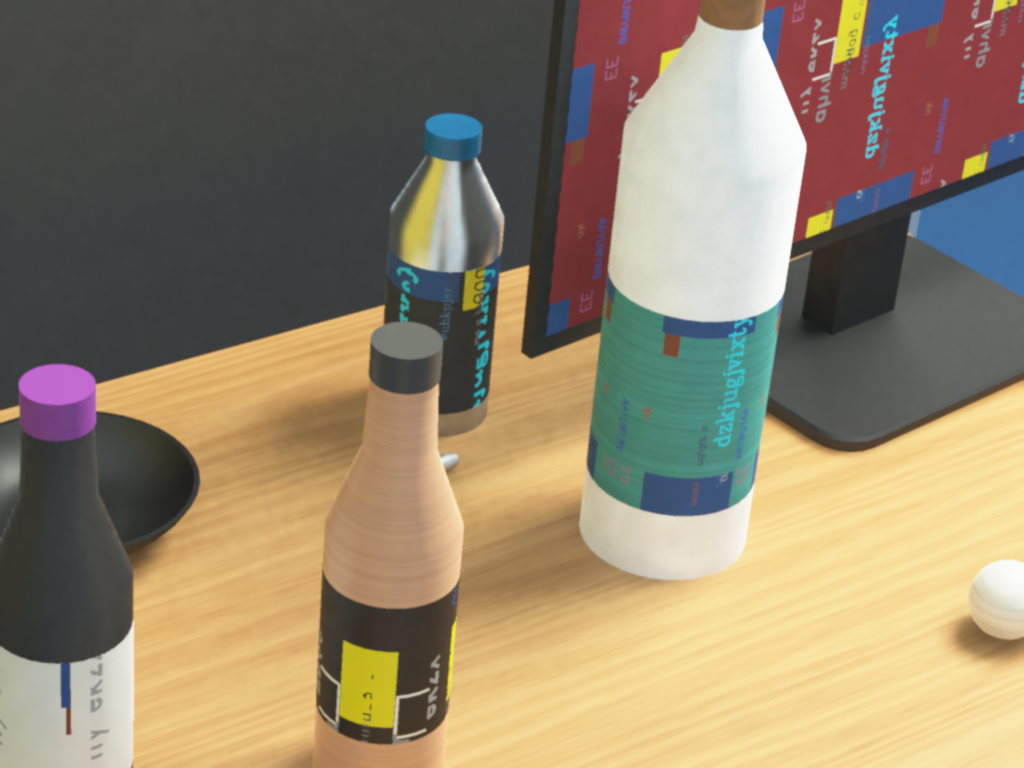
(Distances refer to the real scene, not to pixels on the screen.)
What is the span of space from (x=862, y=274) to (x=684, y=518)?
281 mm

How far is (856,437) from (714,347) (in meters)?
0.21

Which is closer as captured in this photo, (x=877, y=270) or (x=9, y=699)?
(x=9, y=699)

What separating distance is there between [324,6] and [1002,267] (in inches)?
61.11

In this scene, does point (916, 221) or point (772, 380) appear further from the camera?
point (916, 221)

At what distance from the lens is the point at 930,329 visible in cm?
157.2

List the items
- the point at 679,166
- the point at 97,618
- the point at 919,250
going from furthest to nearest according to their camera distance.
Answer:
the point at 919,250 → the point at 679,166 → the point at 97,618

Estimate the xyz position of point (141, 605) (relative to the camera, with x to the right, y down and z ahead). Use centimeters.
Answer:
(-18.3, 10.9, 129.9)

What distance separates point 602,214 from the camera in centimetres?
134.8

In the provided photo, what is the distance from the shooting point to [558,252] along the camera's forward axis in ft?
4.39

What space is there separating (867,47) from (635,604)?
1.110ft

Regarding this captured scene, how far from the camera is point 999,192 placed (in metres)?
3.18

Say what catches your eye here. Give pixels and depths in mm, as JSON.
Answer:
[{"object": "ball", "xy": [999, 599], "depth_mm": 1309}]

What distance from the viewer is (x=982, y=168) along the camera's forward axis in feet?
5.13

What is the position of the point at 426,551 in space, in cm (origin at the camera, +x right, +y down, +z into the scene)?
(-3.6, 7.1, 111.3)

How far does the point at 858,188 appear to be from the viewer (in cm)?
148.8

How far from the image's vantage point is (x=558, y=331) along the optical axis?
1368 millimetres

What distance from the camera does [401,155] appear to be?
1.73 m
